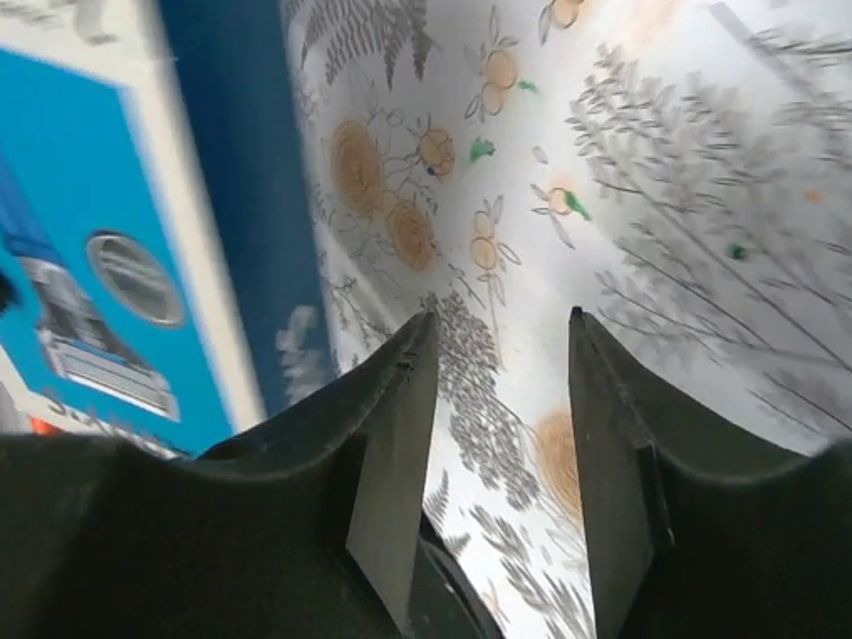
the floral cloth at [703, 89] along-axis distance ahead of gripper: 42 millimetres
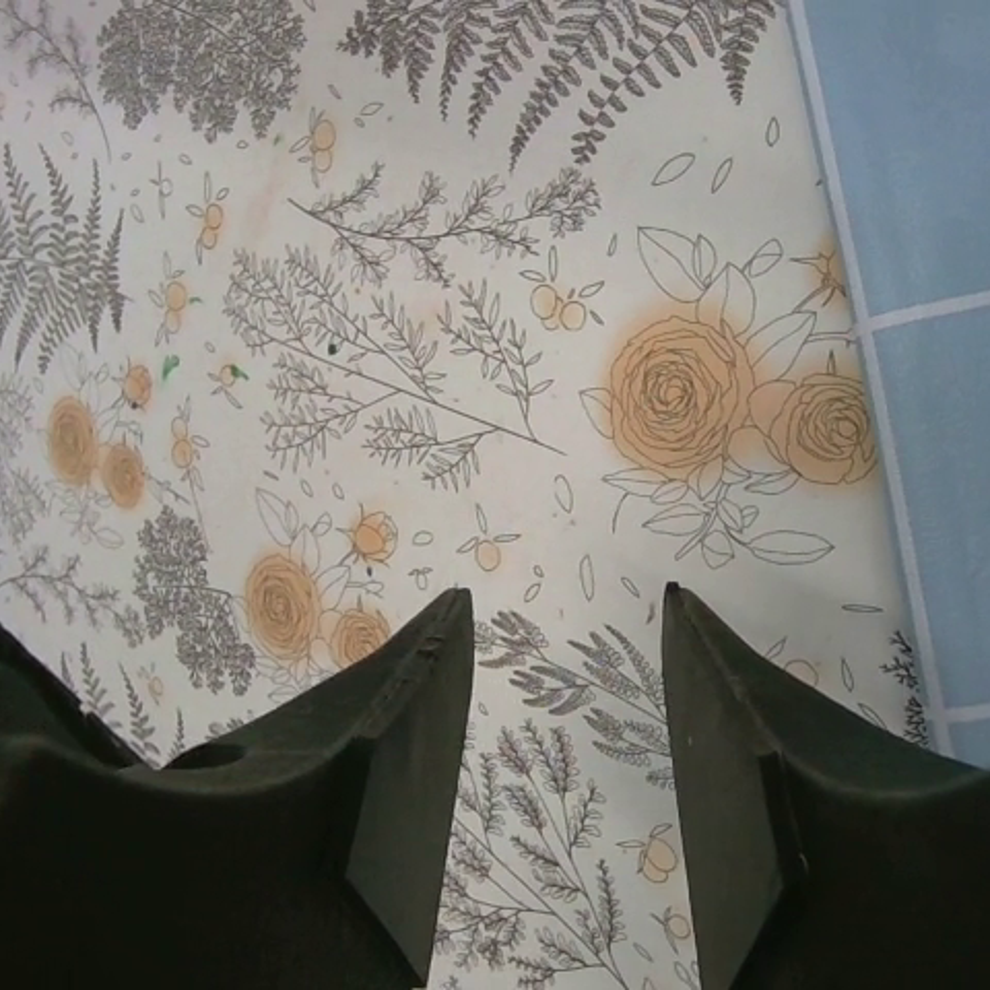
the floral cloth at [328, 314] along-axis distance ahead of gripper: 142 millimetres
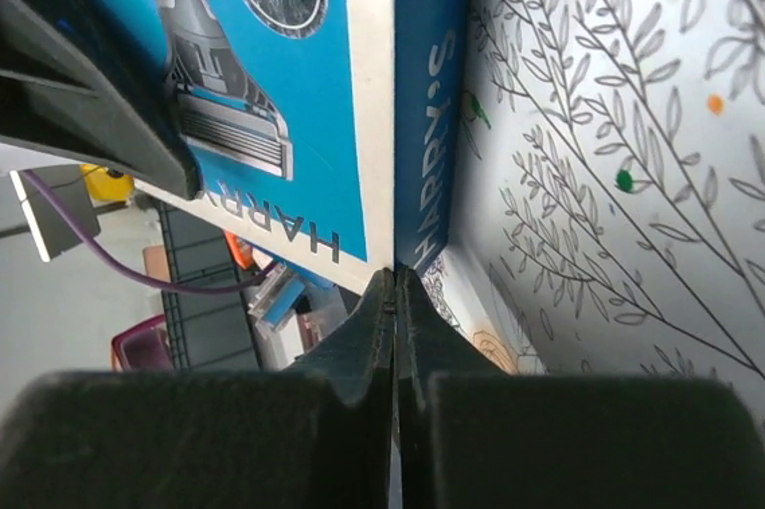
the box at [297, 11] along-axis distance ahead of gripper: 16 millimetres
